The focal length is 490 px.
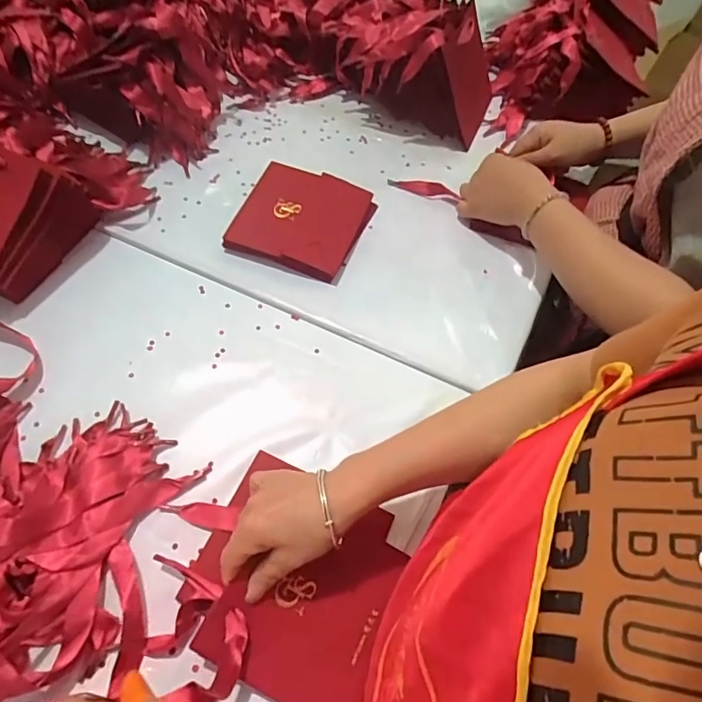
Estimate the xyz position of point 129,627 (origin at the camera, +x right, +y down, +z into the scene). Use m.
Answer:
(-0.177, 0.222, 0.393)

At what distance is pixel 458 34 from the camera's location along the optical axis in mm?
621

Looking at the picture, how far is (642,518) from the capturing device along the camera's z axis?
159 mm

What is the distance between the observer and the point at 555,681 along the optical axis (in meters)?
0.146

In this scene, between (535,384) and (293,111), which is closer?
(535,384)

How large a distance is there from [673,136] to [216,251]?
18.59 inches

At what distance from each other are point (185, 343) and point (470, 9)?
1.866 feet

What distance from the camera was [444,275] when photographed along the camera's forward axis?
0.579m

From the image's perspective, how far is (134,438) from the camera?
17.99 inches

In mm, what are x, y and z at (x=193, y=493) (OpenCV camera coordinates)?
(-143, 130, 446)

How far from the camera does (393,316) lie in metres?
0.548

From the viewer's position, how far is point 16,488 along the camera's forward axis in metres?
0.428

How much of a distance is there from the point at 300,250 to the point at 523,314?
0.860 feet

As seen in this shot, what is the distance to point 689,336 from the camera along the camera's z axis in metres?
0.208

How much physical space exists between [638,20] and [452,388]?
75.3 centimetres

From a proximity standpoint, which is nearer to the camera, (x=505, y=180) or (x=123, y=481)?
(x=123, y=481)

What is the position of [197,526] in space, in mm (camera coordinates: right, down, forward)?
(-136, 155, 433)

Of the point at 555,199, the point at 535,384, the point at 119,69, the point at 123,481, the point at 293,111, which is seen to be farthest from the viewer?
the point at 293,111

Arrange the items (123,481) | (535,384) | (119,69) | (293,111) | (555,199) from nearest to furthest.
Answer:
(535,384) → (123,481) → (555,199) → (119,69) → (293,111)

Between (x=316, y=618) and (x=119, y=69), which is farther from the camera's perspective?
(x=119, y=69)

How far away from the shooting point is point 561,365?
0.360m

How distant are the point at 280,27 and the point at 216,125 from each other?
0.601 feet

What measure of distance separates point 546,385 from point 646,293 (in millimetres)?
187
